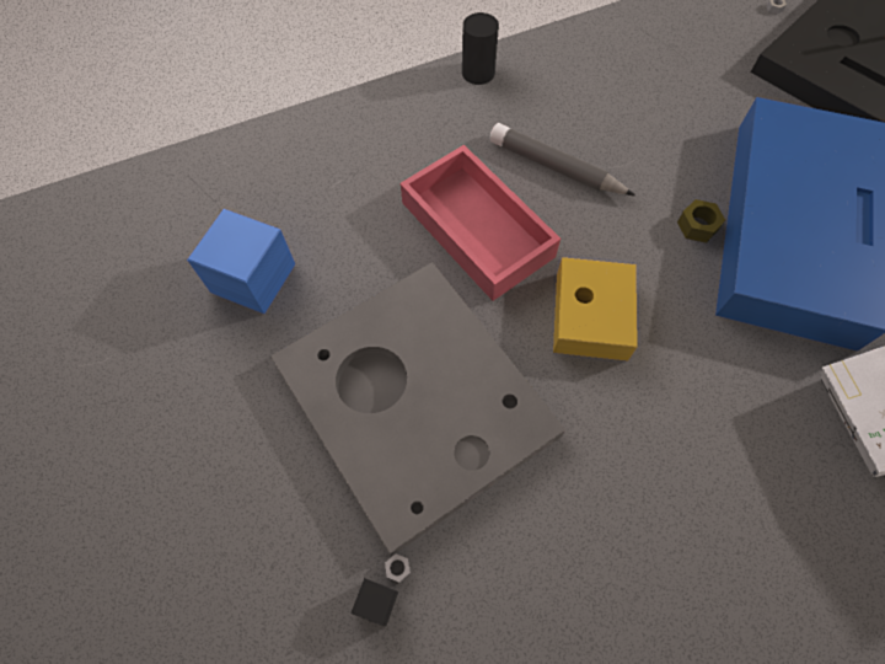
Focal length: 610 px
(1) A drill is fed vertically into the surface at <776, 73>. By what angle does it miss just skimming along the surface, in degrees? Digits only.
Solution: 0
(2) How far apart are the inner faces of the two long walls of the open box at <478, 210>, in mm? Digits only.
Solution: 49
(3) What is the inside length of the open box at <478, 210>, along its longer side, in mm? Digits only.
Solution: 97
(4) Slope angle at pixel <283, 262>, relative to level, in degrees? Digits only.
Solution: 90
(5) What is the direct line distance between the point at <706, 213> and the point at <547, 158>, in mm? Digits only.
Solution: 121
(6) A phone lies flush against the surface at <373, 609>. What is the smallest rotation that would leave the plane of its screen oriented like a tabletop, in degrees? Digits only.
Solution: 0
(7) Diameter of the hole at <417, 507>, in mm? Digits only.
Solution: 7
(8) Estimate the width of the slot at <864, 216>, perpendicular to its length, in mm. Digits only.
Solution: 11
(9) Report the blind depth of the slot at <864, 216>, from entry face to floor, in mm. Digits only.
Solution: 4
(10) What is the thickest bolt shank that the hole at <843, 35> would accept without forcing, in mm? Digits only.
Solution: 26
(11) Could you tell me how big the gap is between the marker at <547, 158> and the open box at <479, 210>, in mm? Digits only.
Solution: 29
